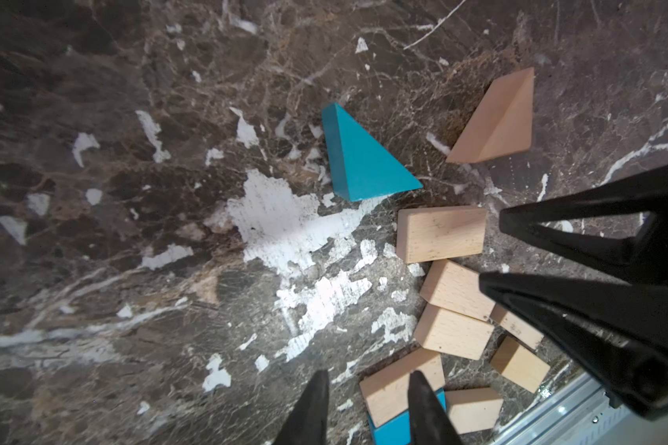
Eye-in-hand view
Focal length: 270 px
Which sits in front relative to the camera, the blue rectangle or the tan triangle near <496, 122>? The tan triangle.
Report the depth value at the blue triangle near <363, 164>. A rough figure will do. Approx. 12 centimeters.
the tan triangle near <496, 122>, width
A rough figure will do. Approx. 4 centimeters.
